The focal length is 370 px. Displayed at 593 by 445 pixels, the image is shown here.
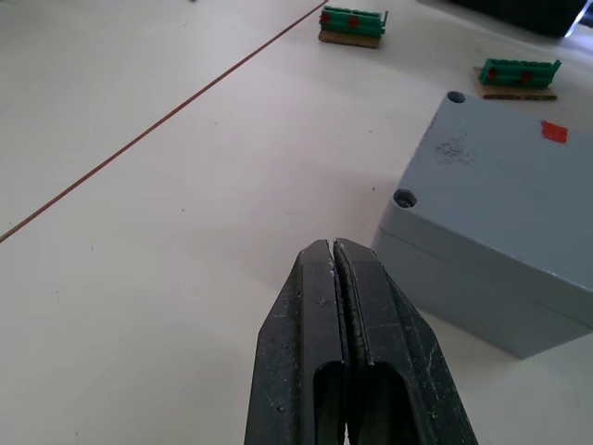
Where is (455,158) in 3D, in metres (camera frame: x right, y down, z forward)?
(0.058, -0.023, 0.133)

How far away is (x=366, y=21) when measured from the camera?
262 millimetres

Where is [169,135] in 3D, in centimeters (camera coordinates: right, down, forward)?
(-7.6, -5.1, 21.5)

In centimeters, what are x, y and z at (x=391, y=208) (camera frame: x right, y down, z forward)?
(3.1, -0.5, 12.1)

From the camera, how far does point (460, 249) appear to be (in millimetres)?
119

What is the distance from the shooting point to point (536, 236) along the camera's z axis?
11.4cm

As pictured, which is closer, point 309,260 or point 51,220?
point 309,260

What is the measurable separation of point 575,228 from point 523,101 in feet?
0.55

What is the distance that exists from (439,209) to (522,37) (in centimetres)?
26.7

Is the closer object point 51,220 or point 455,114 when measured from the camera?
point 455,114

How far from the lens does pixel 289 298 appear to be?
71mm

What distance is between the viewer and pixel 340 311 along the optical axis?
0.222 ft

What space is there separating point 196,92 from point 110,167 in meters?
0.08

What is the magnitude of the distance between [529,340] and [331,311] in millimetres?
111

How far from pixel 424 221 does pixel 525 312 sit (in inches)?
1.97

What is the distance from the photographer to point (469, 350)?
0.15m

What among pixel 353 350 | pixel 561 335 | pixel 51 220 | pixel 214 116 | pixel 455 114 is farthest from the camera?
pixel 214 116

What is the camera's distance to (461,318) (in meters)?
0.15

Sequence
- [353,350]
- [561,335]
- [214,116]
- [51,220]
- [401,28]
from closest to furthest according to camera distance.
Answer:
[353,350]
[561,335]
[51,220]
[214,116]
[401,28]

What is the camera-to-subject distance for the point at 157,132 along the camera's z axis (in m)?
0.22

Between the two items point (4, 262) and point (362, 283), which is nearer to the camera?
point (362, 283)

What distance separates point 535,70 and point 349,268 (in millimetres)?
246

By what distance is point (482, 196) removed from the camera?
0.12m
